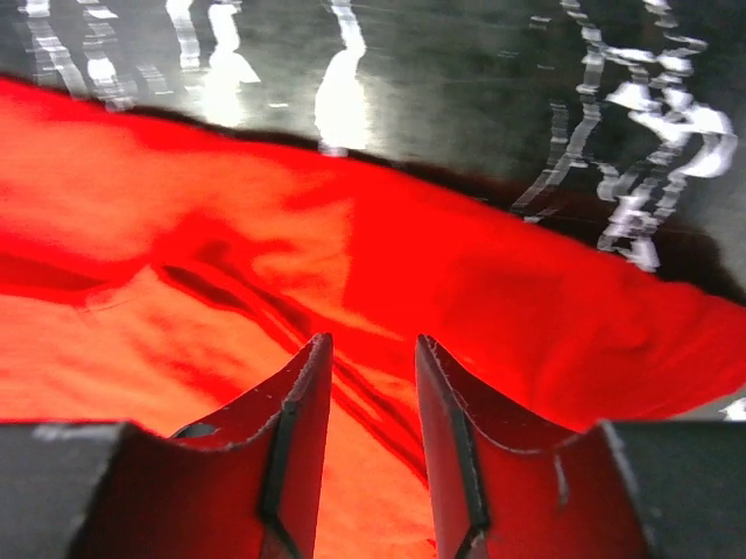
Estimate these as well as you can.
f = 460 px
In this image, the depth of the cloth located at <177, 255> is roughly 18.7 cm.
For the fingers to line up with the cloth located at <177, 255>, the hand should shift 8.0 cm left.
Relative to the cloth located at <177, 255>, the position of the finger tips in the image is lower.
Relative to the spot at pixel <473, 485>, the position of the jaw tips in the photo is higher.
